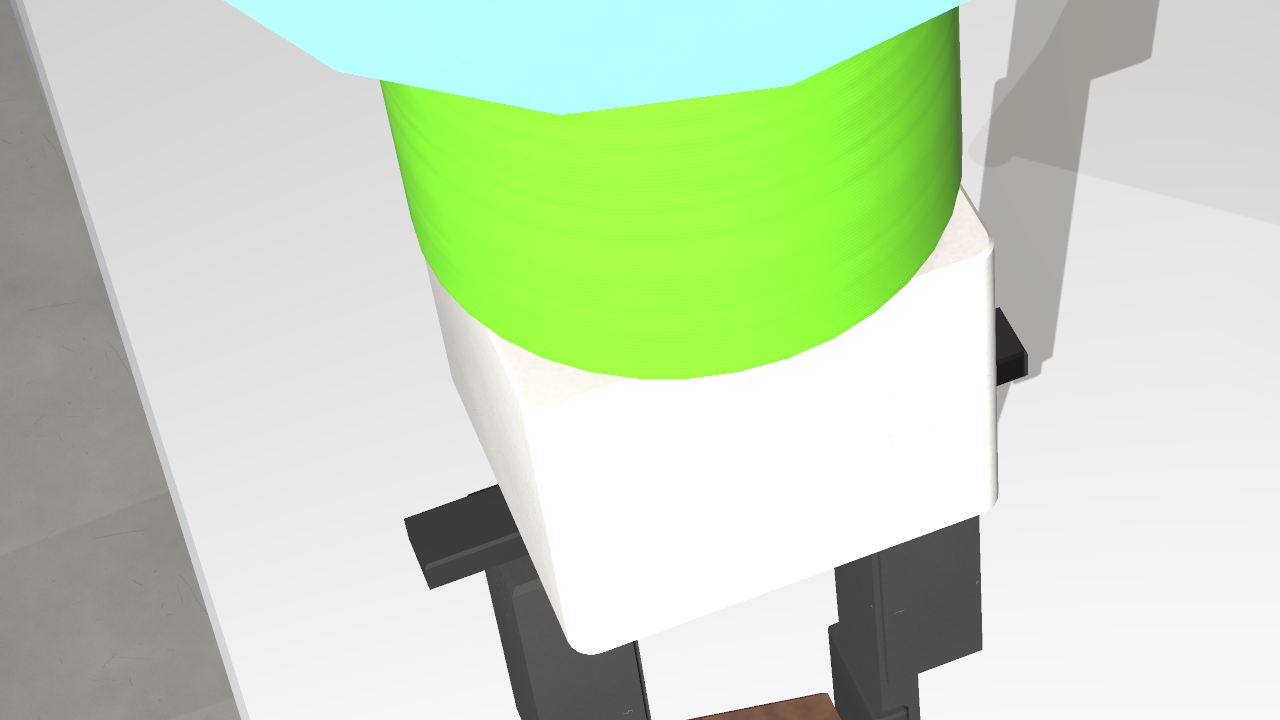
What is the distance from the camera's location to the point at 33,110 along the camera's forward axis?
189.3cm

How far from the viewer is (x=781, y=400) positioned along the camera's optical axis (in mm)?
424

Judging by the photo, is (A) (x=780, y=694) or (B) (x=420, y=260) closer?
(A) (x=780, y=694)

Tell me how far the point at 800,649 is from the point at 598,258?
361mm

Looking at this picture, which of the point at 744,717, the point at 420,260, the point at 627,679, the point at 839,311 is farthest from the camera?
the point at 420,260

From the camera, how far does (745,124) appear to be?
37.2 centimetres

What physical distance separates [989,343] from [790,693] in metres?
0.310

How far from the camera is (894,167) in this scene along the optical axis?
39.4cm

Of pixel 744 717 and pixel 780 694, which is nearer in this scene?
pixel 744 717

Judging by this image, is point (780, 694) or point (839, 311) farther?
point (780, 694)

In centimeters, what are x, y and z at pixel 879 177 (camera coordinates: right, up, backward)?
(2.9, 2.2, -39.2)

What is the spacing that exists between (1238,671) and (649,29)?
1.415 feet

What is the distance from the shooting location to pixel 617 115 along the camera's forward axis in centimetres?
36.9

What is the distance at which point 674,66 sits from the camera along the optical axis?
0.332m

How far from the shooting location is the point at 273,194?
846 mm

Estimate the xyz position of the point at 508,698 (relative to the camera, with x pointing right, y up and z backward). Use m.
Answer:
(-0.030, -0.077, -0.739)

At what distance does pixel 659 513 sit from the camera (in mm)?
433

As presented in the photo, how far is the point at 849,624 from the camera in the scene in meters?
0.531

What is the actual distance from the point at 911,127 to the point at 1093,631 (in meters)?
0.361

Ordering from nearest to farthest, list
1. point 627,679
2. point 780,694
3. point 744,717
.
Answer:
point 627,679 → point 744,717 → point 780,694

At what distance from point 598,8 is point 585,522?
11.8 centimetres

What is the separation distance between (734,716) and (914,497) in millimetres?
114

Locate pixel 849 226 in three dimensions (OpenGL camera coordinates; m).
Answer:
(0.026, 0.016, -0.394)
